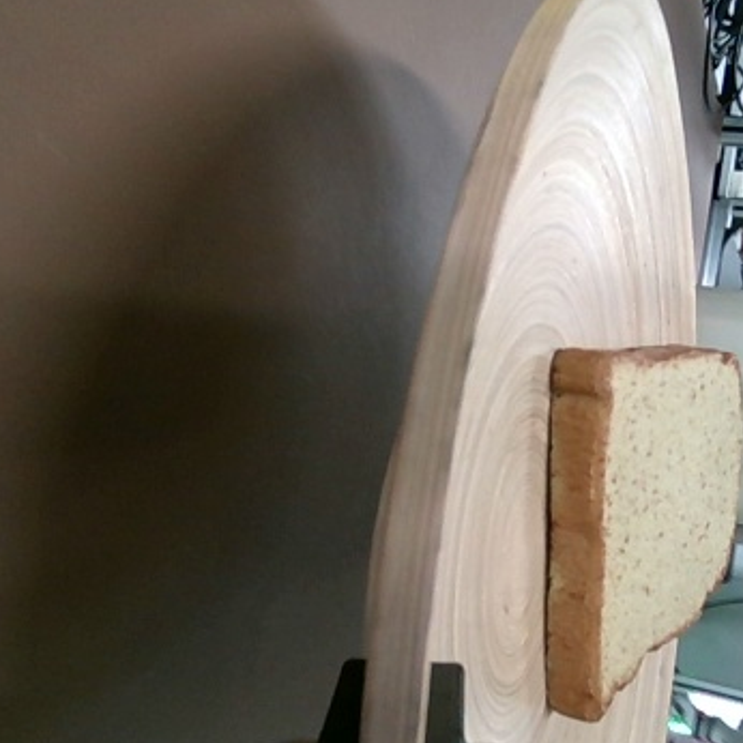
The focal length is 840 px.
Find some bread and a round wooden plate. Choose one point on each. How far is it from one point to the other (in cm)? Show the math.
Bread: at (645, 462), depth ≈ 23.0 cm
Round wooden plate: at (567, 245), depth ≈ 21.7 cm
Gap across the image ≈ 6.2 cm
Depth gap = 23.0 - 21.7 = 1.3 cm
Distance = √(gap across the image² + depth gap²) = √(6.2² + 1.3²) = 6.3 cm
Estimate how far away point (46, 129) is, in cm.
13.2
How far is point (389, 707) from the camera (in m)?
0.10
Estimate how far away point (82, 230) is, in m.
0.14
